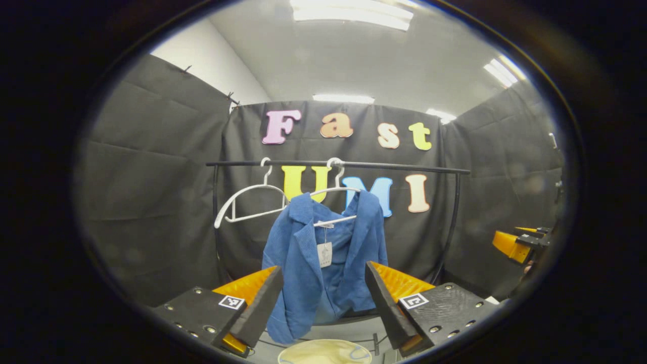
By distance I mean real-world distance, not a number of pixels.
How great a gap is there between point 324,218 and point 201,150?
1.094 m

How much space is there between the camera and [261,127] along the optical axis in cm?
117.3

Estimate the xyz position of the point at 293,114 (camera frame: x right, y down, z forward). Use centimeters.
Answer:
(-23.4, -64.4, 116.7)

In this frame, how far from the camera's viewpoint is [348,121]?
1.125m

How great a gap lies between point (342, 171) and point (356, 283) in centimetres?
48.1

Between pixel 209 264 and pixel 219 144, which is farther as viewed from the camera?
pixel 219 144

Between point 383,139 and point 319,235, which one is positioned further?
point 383,139

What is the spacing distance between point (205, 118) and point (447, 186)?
1.910 metres

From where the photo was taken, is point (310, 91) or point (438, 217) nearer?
point (438, 217)

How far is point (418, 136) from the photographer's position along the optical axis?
3.179 ft

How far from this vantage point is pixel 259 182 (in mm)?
1070

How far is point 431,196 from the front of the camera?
2.951 ft

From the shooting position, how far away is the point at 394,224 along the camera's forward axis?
931 mm

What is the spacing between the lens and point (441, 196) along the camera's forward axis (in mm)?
864

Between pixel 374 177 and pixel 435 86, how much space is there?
2.346 meters

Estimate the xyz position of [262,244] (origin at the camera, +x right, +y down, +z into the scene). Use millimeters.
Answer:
(-400, 457, 956)

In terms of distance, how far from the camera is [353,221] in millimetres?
507

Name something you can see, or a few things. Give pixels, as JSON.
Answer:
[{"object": "white hanger", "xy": [336, 188]}]
